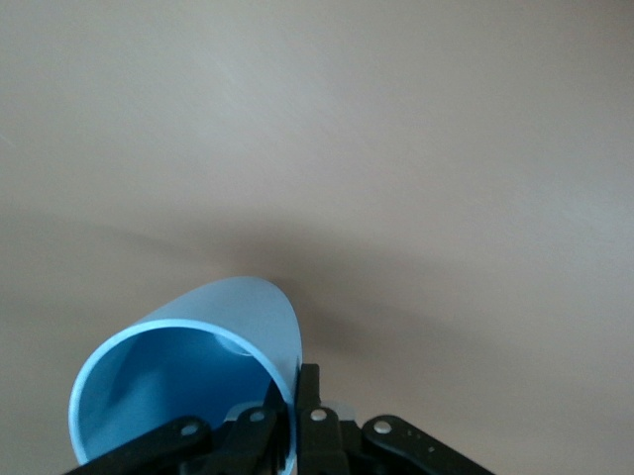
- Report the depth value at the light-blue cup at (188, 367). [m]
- 0.207 m
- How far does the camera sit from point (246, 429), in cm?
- 11.1 cm
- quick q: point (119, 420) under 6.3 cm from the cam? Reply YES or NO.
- NO
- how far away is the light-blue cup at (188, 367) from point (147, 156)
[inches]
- 5.5 in
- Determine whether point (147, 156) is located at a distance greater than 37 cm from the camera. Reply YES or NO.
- NO
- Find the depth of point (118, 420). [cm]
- 15.5 cm
